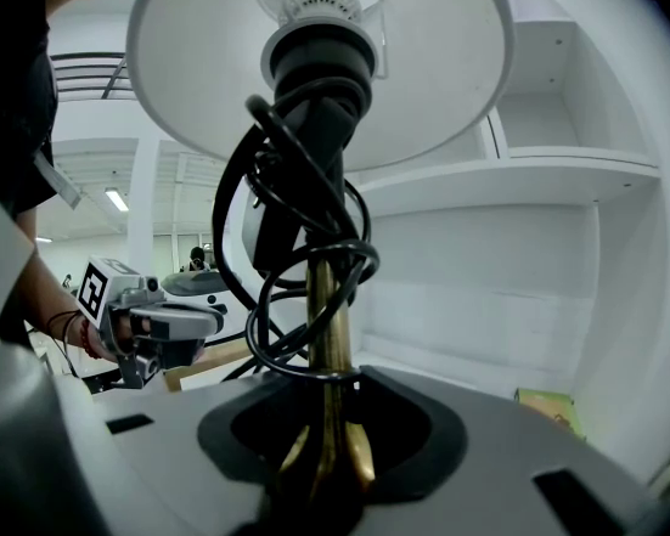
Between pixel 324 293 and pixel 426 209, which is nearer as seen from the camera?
pixel 324 293

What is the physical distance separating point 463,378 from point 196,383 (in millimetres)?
796

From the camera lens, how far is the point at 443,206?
1.449 ft

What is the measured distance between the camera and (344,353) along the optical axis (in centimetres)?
9.2

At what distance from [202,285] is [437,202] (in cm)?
115.4

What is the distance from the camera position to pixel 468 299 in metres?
0.432

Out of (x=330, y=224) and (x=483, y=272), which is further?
(x=483, y=272)

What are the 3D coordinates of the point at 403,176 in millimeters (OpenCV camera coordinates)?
(118, -158, 293)

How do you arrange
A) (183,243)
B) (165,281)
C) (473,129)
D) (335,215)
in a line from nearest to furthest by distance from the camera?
(335,215) < (473,129) < (165,281) < (183,243)

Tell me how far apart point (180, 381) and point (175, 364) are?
17.87 inches

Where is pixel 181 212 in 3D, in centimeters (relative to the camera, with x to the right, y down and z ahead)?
(-357.4, -135.5, 346.5)

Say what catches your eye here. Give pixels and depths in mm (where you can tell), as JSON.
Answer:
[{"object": "black cord", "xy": [364, 255]}, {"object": "thin brass stem", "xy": [327, 332], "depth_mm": 91}]

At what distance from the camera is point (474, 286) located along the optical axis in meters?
0.422

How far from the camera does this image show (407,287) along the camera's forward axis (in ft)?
1.801

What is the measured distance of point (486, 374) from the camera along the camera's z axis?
1.230 ft

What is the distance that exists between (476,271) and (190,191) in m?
3.985

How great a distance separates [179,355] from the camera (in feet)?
0.567

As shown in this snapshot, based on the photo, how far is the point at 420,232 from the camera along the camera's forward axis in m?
0.514
